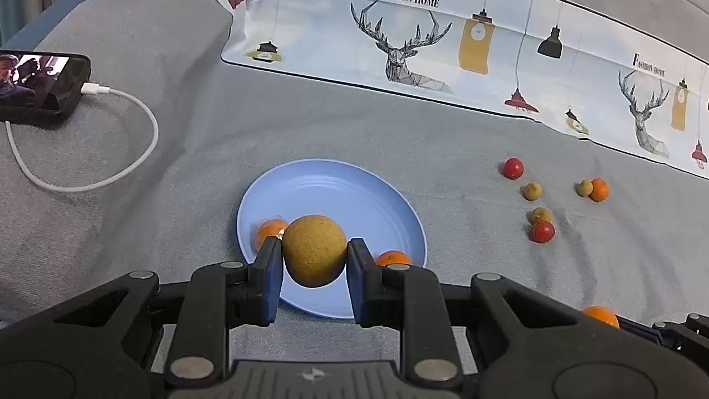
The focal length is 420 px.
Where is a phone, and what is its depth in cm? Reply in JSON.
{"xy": [23, 87], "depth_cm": 25.5}
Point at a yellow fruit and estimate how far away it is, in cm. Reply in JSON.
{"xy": [314, 241], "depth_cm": 13.7}
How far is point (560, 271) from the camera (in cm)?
43.9
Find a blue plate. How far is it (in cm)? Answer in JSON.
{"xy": [370, 211], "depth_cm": 46.1}
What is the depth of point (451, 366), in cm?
6.0
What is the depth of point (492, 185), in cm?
54.3
